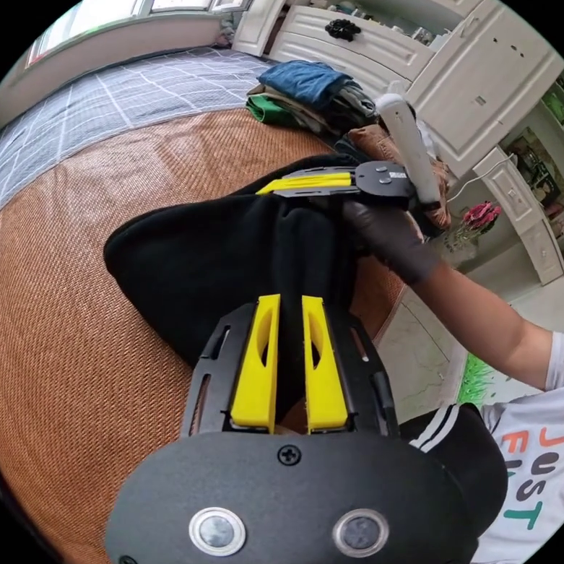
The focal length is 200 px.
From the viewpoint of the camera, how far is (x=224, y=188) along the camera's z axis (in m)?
0.382

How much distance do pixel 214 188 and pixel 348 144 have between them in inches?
18.91

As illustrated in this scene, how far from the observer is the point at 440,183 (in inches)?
21.10

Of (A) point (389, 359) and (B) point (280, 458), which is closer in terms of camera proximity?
(B) point (280, 458)

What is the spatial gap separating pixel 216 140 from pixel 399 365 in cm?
137.2

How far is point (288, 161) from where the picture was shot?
0.494 metres

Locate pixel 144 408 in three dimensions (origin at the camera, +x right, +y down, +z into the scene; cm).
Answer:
(-16.1, 14.1, 17.5)

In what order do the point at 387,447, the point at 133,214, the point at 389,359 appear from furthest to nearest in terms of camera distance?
1. the point at 389,359
2. the point at 133,214
3. the point at 387,447

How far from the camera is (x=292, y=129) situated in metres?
0.593

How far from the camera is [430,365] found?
1.094m

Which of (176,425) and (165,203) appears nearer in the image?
(176,425)

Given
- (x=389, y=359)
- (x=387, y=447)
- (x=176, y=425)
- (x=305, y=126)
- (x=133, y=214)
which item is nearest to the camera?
(x=387, y=447)

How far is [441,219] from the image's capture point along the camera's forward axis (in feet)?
1.610

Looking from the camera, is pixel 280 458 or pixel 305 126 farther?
pixel 305 126

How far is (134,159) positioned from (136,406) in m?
0.496

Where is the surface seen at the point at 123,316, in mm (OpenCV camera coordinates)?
(-209, 41, 218)

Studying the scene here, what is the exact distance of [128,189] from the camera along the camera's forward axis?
0.313 meters

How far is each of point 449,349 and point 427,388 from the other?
1.487 feet

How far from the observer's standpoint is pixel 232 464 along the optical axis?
40mm

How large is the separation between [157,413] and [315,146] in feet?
2.488

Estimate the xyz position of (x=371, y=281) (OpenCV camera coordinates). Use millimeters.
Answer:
(186, -4, 398)

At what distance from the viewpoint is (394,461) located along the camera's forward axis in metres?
0.038

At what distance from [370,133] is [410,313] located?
118.4cm
